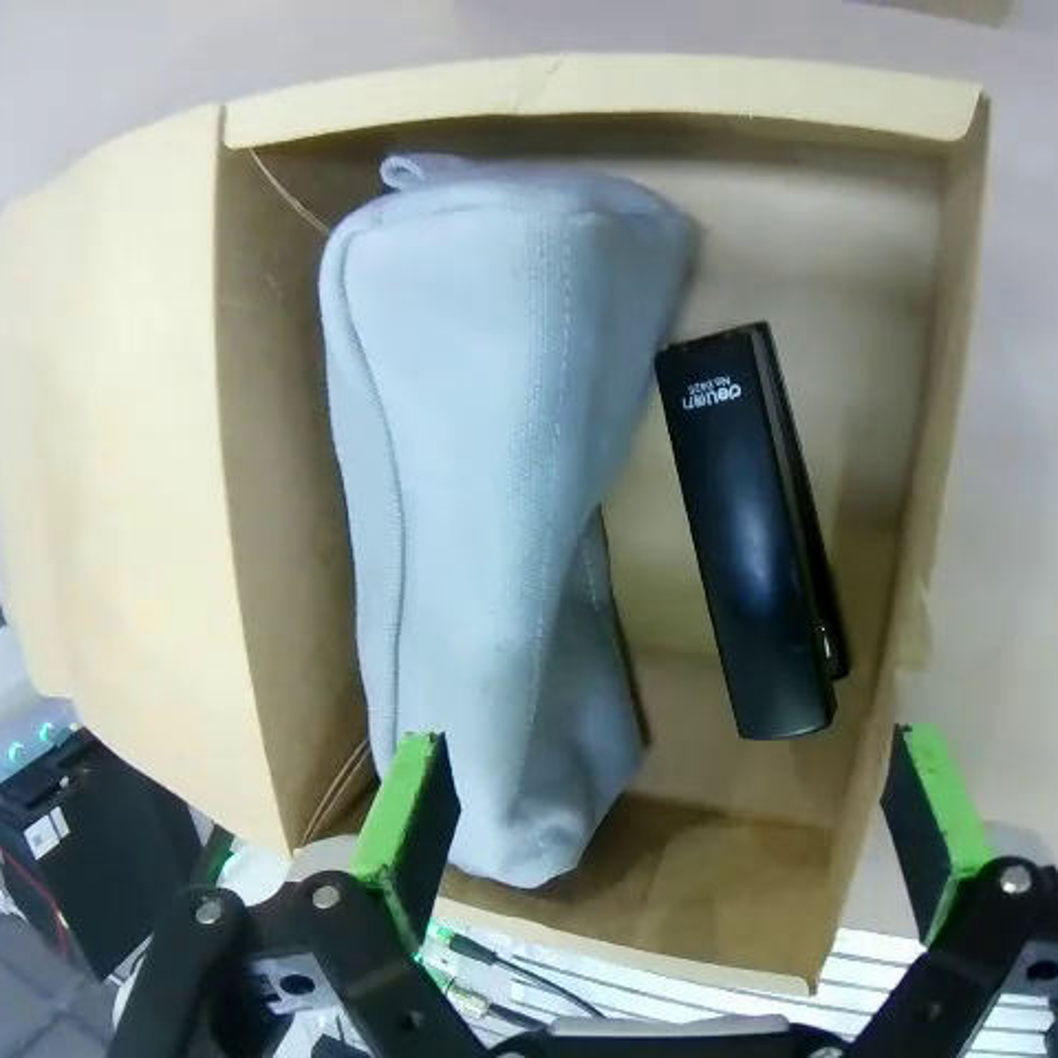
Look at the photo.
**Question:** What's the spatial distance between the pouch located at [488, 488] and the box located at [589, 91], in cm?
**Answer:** Just about 9 cm.

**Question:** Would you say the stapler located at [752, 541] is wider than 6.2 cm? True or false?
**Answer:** False.

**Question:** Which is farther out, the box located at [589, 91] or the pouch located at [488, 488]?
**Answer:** I'd go with the pouch.

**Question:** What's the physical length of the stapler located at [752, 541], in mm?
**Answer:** I'd say 122 mm.

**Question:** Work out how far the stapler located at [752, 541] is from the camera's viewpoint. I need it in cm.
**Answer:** It's roughly 22 cm from the lens.

